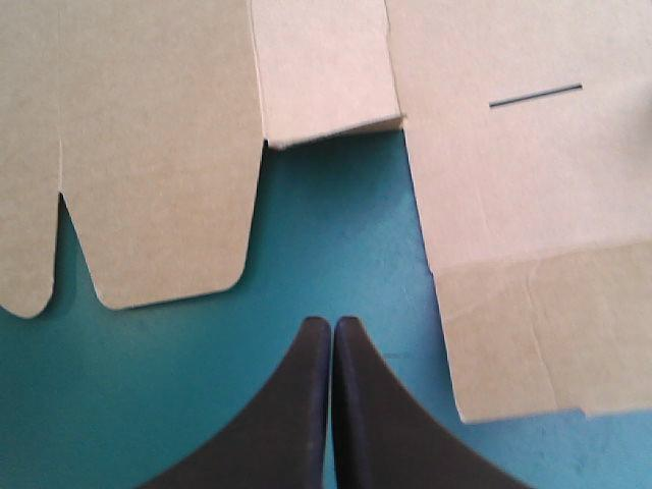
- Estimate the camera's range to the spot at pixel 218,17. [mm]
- ~405 mm
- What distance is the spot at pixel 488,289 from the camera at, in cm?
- ~33.4 cm
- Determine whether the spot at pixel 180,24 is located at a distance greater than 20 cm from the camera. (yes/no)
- Yes
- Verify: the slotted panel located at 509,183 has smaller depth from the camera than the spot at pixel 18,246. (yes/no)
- Yes
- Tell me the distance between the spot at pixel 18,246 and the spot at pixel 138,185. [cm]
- ~11.7 cm
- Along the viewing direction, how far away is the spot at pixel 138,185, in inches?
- ~15.4 in
